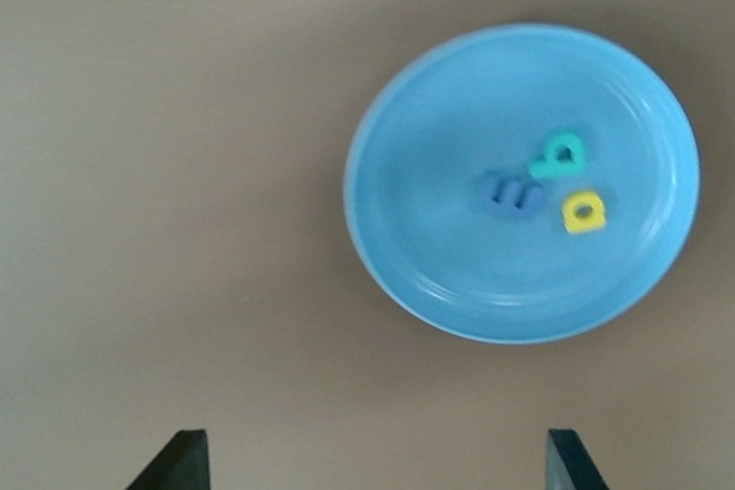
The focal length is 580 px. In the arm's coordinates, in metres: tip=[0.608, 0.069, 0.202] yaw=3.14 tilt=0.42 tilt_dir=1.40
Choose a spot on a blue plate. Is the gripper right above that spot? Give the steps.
Blue plate: pixel (428, 159)
Spot straight below the gripper: (421, 168)
Offset right in the image ~ 0.004 m
Offset up in the image ~ 0.005 m
Image right, in the arm's axes = (cos(yaw), sin(yaw)) = (cos(3.14), sin(3.14)) = (-1.000, 0.002)
Image up, in the arm's axes = (-sin(yaw), cos(yaw)) = (-0.002, -1.000)
Move = offset right * image right + offset up * image up = 0.004 * (-1.000, 0.002) + 0.005 * (-0.002, -1.000) = (-0.004, -0.005) m
Target = tip + move = (0.608, 0.069) + (-0.004, -0.005) = (0.604, 0.064) m
Distance to move = sqrt((-0.004)**2 + (-0.005)**2) = 0.006 m
Lined up (within 0.02 m)? 0.006 < 0.02, so yes
